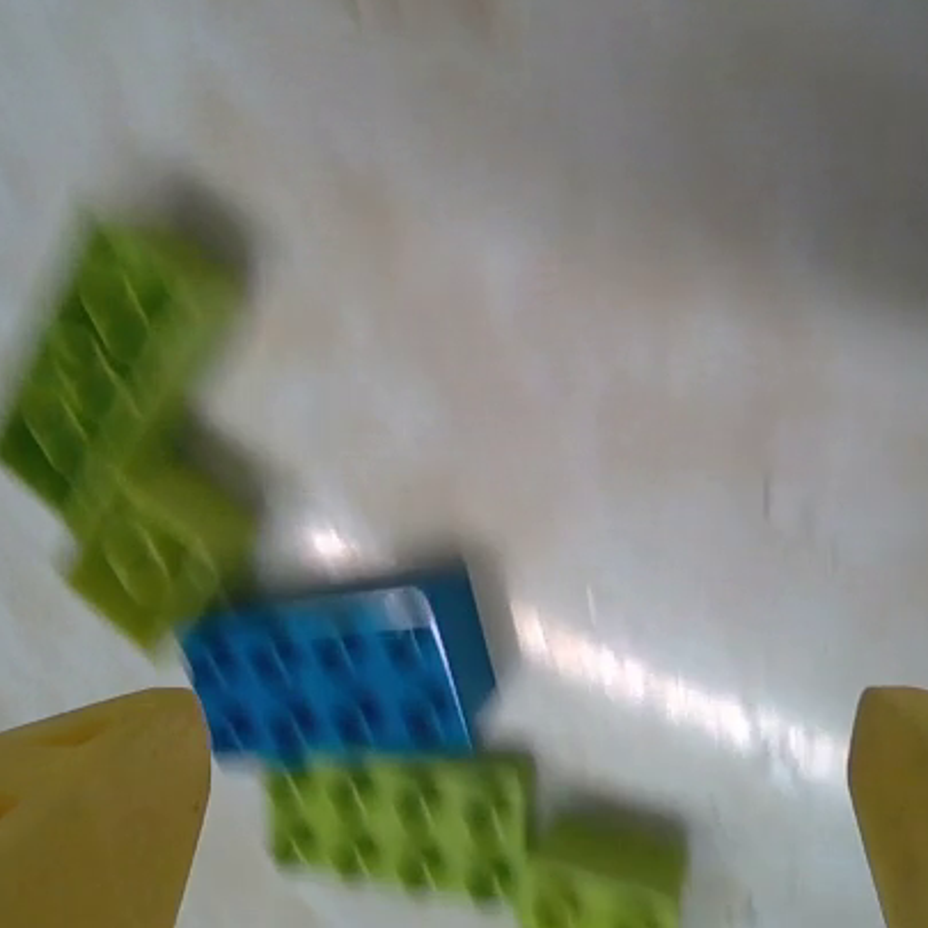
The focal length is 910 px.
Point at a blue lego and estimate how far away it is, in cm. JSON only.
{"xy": [342, 674], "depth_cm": 18.9}
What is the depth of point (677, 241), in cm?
17.5
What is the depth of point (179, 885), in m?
0.088
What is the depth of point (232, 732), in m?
0.198
